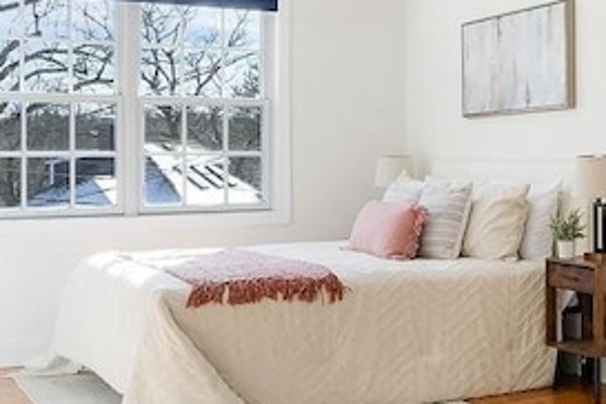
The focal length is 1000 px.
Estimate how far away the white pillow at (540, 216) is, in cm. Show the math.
Endpoints: (546, 182), (535, 260)
Real size: about 38.5 cm
Size in pixels = sqrt((546 - 535)^2 + (260 - 182)^2) = 79 px
Distance from the camera = focal length * real size / size in pixels = 1000 * 38.5 / 79 = 487.3 cm
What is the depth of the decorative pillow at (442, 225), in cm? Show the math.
Endpoints: (445, 180), (445, 259)
Real size: about 39.0 cm
Size in pixels = 259 - 180 = 79 px
Distance from the camera = focal length * real size / size in pixels = 1000 * 39.0 / 79 = 493.7 cm
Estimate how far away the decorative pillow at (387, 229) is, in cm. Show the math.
Endpoints: (350, 229), (424, 228)
Real size: about 36.0 cm
Size in pixels = sqrt((424 - 350)^2 + (229 - 228)^2) = 74 px
Distance from the camera = focal length * real size / size in pixels = 1000 * 36.0 / 74 = 486.5 cm
